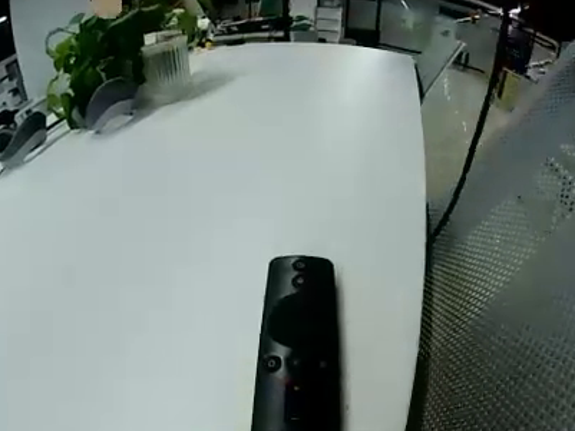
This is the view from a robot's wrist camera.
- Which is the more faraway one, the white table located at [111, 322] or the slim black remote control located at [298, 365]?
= white table
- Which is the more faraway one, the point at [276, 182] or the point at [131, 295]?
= point at [276, 182]
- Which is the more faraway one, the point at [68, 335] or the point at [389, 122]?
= point at [389, 122]
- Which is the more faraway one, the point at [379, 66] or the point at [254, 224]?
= point at [379, 66]
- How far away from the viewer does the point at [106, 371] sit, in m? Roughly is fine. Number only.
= 0.13
